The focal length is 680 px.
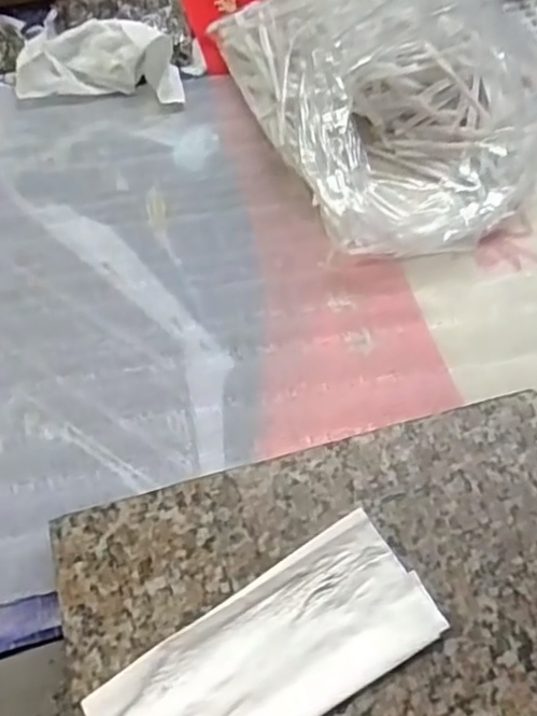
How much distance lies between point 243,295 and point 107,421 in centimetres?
9.9

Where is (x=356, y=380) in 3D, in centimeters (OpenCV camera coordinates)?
(4.5, 1.2, 35.0)

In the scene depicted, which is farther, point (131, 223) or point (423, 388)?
point (131, 223)

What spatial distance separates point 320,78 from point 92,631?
28.4cm

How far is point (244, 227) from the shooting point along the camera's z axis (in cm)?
39.4

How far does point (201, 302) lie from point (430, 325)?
12.4 centimetres

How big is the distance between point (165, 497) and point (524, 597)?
0.502ft

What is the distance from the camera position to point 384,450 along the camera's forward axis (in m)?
0.30

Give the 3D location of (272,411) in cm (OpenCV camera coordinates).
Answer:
(0.2, 2.7, 34.2)

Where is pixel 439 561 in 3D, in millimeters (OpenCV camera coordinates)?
(70, 84, 281)

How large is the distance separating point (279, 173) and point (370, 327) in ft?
0.39

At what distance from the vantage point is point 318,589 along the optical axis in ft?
0.89

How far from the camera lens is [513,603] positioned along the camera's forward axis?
0.897ft

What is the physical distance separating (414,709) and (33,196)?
333mm

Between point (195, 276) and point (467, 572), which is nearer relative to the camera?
point (467, 572)

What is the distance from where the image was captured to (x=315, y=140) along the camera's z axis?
14.19 inches

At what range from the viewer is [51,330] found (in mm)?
364

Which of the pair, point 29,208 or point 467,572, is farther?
point 29,208

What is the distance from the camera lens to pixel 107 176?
16.26 inches

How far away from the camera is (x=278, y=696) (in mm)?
254

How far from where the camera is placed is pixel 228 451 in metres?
0.33

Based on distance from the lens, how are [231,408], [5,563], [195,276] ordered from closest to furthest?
[5,563], [231,408], [195,276]

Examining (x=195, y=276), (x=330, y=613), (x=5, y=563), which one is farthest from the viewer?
(x=195, y=276)
